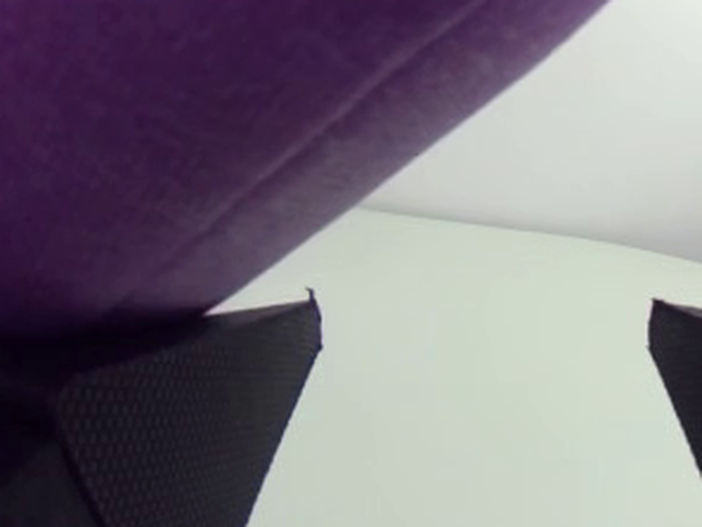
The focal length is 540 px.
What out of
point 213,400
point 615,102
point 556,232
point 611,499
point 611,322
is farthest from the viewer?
point 556,232

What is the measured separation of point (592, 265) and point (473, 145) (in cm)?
24.0

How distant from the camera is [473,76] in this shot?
7.3 cm

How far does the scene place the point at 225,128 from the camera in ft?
0.210

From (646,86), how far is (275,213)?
74.5cm

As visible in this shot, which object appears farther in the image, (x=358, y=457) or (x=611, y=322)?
(x=611, y=322)

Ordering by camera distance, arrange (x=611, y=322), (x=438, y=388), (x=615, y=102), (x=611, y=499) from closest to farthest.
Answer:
(x=611, y=499) → (x=438, y=388) → (x=611, y=322) → (x=615, y=102)

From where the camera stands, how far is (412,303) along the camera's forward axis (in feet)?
1.761

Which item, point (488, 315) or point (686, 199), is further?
point (686, 199)

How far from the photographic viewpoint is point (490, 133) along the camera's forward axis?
2.365 feet

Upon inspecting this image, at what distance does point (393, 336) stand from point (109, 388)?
0.426m

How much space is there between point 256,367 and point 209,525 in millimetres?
30

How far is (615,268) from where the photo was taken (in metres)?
0.626

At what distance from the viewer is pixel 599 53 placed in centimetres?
64.5

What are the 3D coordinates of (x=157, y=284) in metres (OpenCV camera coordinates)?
(-0.030, 0.004, 0.080)

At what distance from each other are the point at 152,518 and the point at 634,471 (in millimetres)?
339

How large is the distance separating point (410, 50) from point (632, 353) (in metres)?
0.468

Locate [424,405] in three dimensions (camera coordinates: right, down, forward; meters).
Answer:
(0.050, 0.107, 0.392)

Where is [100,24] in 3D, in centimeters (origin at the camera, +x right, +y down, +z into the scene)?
(-2.9, -2.4, 5.0)

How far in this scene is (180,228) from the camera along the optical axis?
0.242 feet

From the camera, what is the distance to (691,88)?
63.0cm

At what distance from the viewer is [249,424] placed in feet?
0.306

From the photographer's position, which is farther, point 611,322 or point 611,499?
point 611,322
